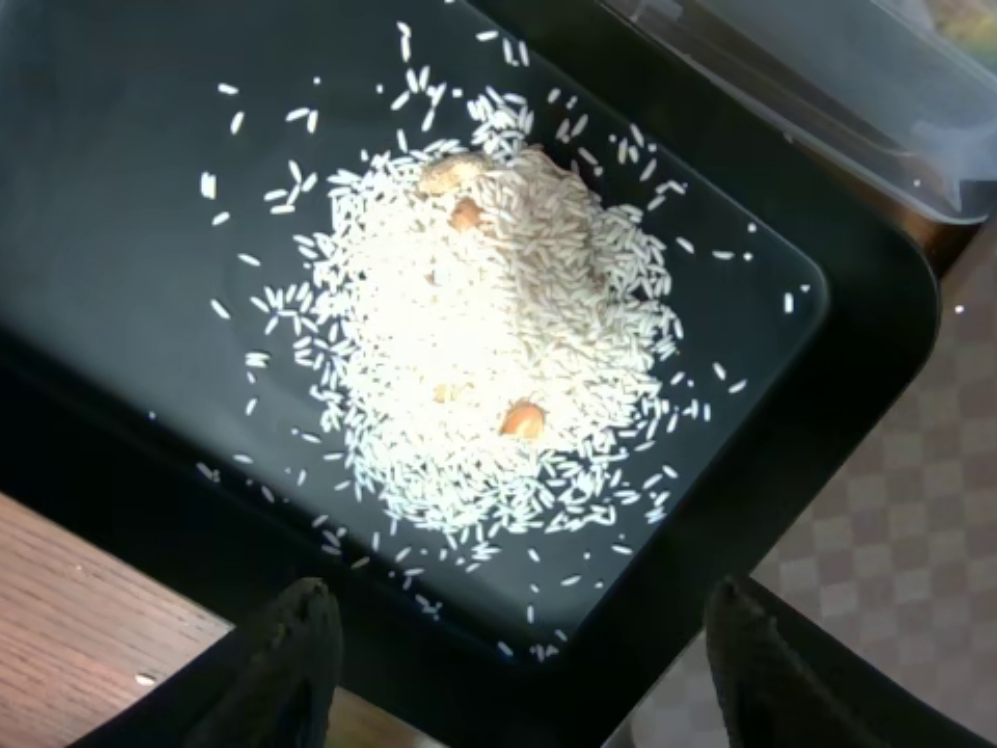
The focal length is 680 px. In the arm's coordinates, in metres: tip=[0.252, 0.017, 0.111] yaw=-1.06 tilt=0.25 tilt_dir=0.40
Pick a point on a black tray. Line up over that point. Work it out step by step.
Black tray: pixel (69, 449)
Where the gripper would land: (502, 408)
Offset right in the image ≈ -0.130 m
Offset up in the image ≈ -0.012 m
Image right, in the arm's axes = (cos(yaw), sin(yaw)) = (cos(-1.06), sin(-1.06)) = (0.489, -0.872)
Image up, in the arm's axes = (-sin(yaw), cos(yaw)) = (0.872, 0.489)
Move = offset right * image right + offset up * image up = -0.130 * (0.489, -0.872) + (-0.012) * (0.872, 0.489) = (-0.074, 0.107) m
Goal = tip + move = (0.252, 0.017) + (-0.074, 0.107) = (0.178, 0.124) m
Length of the move = sqrt((-0.074)^2 + 0.107^2) = 0.130 m
Lined up to begin with (within 0.02 m)? 0.130 >= 0.02, so no
